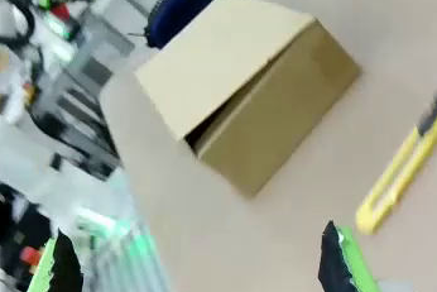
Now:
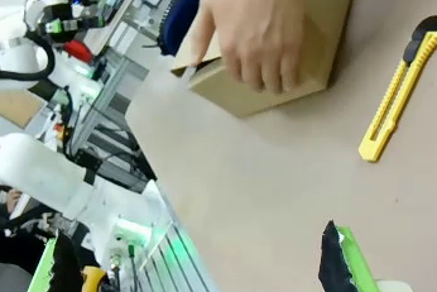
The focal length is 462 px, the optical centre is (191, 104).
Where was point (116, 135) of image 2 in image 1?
[85, 99]
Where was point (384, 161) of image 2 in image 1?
[382, 236]
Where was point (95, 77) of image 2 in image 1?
[69, 38]
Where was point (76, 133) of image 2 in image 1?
[44, 95]
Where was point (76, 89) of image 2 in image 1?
[49, 47]
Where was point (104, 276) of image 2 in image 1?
hidden
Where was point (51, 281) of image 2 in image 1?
on the gripper
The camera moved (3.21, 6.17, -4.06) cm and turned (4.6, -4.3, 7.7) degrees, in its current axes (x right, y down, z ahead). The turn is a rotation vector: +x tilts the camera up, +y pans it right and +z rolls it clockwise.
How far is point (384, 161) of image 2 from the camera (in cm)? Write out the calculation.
Same point in image 1: (382, 236)
Lens distortion: too large to triangulate
Estimated depth ≈ 36.3 cm
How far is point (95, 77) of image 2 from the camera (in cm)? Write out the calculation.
Same point in image 1: (69, 38)
Lens distortion: too large to triangulate
Estimated depth ≈ 261.8 cm
